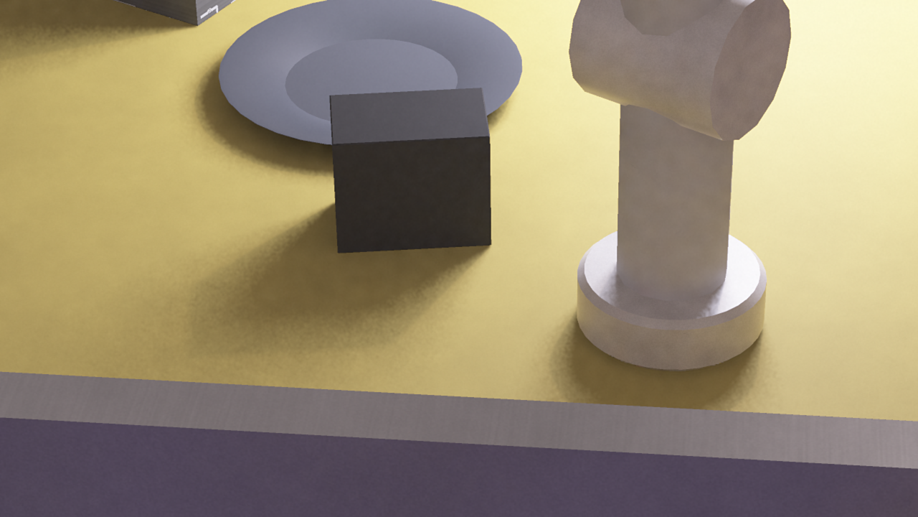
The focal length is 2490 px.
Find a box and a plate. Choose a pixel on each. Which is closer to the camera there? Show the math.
Box: at (411, 170), depth ~ 146.6 cm
Plate: at (362, 58), depth ~ 168.4 cm
Depths: 146.6 < 168.4
Closer: box
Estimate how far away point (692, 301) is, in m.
1.387
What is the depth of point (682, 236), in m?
1.364
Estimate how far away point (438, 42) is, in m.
1.695
